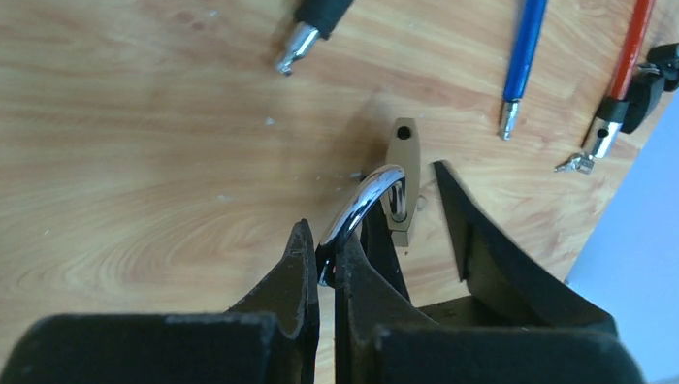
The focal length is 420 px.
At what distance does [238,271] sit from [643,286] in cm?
70.4

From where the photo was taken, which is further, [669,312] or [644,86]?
[669,312]

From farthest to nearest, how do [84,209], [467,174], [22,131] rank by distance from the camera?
[467,174] → [84,209] → [22,131]

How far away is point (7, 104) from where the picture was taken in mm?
121

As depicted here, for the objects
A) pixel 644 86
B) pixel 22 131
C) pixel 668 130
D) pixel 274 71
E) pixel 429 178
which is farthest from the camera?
pixel 668 130

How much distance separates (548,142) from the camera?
38.8 cm

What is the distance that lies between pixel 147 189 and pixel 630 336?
0.787 metres

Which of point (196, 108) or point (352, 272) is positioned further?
point (196, 108)

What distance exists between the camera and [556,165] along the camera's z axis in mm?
430

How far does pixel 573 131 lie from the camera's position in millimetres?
415

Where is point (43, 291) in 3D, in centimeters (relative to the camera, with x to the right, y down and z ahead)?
(-11.2, 3.7, 15.5)

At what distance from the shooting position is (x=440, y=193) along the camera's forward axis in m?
0.229

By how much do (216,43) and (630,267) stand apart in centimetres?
75.1

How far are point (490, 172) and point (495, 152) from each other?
0.061 feet

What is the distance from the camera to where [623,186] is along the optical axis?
2.216 feet

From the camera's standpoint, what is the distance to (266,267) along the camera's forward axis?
0.742ft

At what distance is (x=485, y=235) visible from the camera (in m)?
0.195

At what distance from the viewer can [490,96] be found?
287mm

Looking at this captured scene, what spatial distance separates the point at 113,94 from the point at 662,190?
2.491ft

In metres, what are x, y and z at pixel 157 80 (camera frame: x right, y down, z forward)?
(-0.064, -0.039, 0.144)

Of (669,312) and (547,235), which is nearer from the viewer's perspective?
(547,235)

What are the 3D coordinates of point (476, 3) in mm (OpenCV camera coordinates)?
(76, -105, 231)

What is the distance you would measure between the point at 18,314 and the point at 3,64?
0.093 meters
